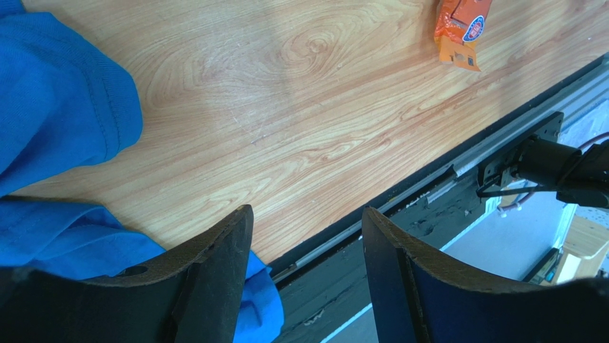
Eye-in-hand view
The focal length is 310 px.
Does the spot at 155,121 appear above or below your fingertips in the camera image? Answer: The spot at 155,121 appears above the fingertips in the camera image.
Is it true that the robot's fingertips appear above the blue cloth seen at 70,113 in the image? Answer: No.
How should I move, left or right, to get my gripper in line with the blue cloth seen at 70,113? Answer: I'm going with left.
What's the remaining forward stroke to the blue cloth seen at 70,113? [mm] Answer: Around 30 mm forward.
